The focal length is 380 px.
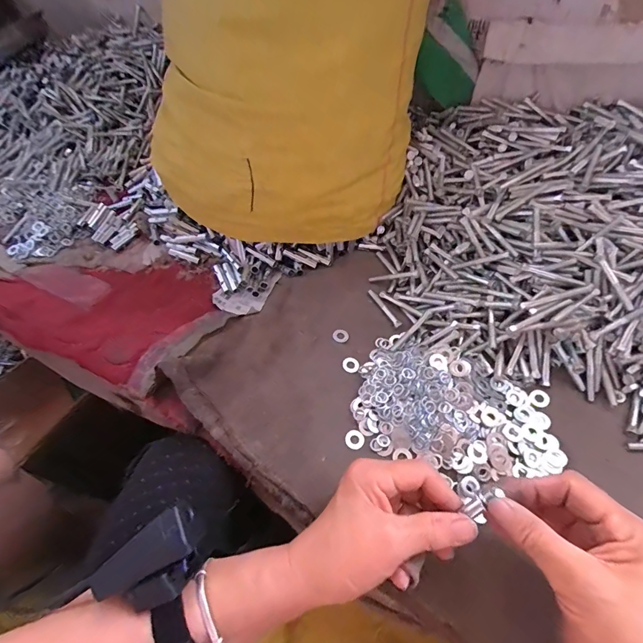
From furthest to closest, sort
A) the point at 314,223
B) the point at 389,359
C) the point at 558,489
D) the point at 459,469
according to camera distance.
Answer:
the point at 314,223 → the point at 389,359 → the point at 459,469 → the point at 558,489

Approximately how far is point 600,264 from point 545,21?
0.285m

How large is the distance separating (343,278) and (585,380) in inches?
10.45

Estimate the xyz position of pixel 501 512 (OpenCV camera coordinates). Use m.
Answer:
(0.115, 0.121, 0.241)

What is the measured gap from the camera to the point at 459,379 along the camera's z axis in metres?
0.361

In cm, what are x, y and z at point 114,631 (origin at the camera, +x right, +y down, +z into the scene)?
(-13.1, 19.7, 24.0)

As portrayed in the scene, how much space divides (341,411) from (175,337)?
196 millimetres

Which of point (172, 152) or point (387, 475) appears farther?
point (172, 152)

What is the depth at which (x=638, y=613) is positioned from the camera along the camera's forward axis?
191 mm

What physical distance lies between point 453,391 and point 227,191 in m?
0.326

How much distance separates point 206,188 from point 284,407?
0.931 ft

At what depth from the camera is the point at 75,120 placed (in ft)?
2.111

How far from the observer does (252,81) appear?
0.362m

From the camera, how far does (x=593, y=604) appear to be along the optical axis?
197 millimetres

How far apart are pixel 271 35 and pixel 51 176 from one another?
439 millimetres

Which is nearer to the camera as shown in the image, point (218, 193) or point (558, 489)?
point (558, 489)

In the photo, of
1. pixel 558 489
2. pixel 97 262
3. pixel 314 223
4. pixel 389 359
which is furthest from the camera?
pixel 97 262

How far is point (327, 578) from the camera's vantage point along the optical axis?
0.232 metres

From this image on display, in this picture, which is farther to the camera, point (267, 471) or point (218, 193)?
point (218, 193)

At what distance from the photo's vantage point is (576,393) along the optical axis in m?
0.361

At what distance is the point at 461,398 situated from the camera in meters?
0.345

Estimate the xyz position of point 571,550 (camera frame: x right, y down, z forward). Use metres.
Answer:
(0.143, 0.131, 0.216)

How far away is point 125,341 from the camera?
419mm
